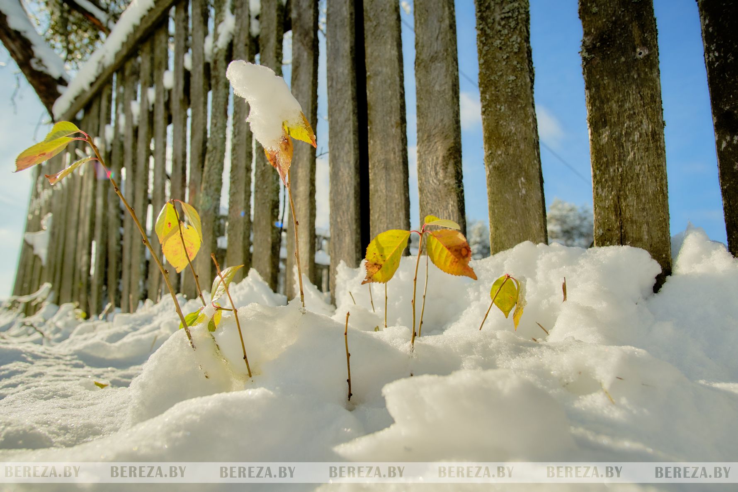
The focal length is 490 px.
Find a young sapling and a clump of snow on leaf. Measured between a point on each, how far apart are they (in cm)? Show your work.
Young sapling: at (57, 147), depth ≈ 32.4 cm
Clump of snow on leaf: at (265, 101), depth ≈ 31.5 cm
Gap in the image plane ≈ 14.3 cm
Depth gap = 32.4 - 31.5 = 0.9 cm
Straight-line distance = √(gap in the image plane² + depth gap²) = √(14.3² + 0.9²) = 14.3 cm
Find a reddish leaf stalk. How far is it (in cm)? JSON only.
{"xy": [145, 241], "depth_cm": 37.3}
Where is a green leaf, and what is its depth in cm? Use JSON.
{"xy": [41, 152], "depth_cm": 32.3}
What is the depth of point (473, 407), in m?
0.242
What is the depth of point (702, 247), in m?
0.467
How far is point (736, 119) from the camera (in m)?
0.456
